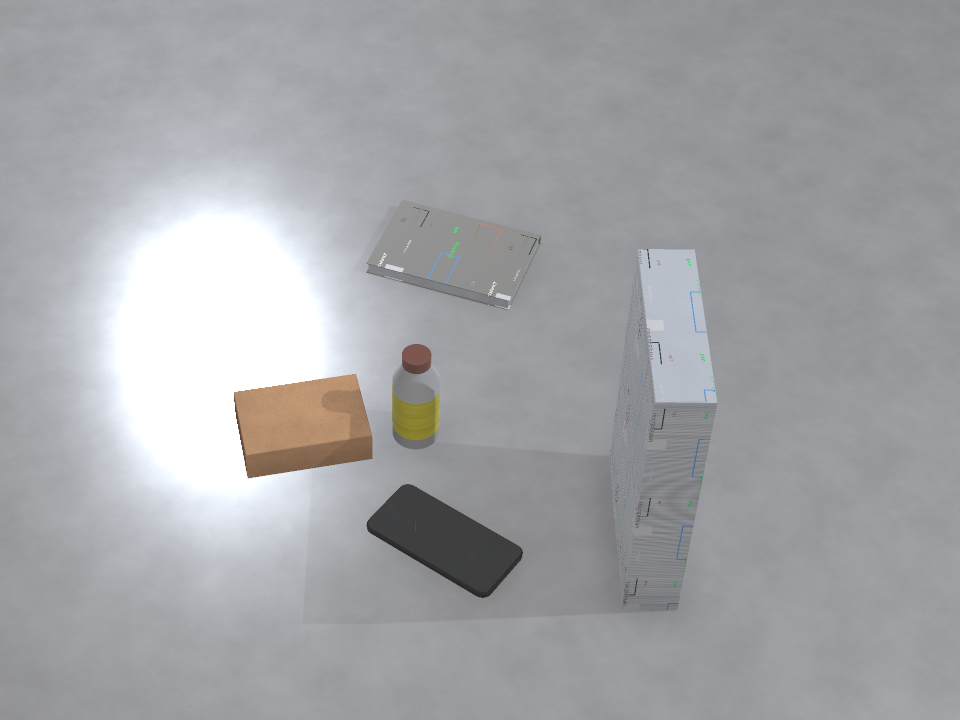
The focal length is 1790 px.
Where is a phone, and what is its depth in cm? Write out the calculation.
Pixel: (445, 540)
Endpoints: (384, 504), (506, 576)
Span in the image = √((506 - 384)² + (576 - 504)²) = 142 px
Real span ≈ 14.9 cm
Distance from the camera = focal length · real span / span in the image = 1790 · 14.9 / 142 = 187.8 cm
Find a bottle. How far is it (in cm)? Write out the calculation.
Pixel: (415, 399)
Endpoints: (392, 396), (439, 396)
Span in the image = 439 - 392 = 47 px
Real span ≈ 4.8 cm
Distance from the camera = focal length · real span / span in the image = 1790 · 4.8 / 47 = 182.8 cm
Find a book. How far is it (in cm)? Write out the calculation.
Pixel: (454, 254)
Endpoints: (382, 235), (525, 272)
Span in the image = √((525 - 382)² + (272 - 235)²) = 148 px
Real span ≈ 17.5 cm
Distance from the camera = focal length · real span / span in the image = 1790 · 17.5 / 148 = 211.7 cm
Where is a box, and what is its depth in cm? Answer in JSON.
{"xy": [660, 428], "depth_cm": 154.8}
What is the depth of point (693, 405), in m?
1.527
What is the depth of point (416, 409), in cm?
183.0
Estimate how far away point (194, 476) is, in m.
1.840
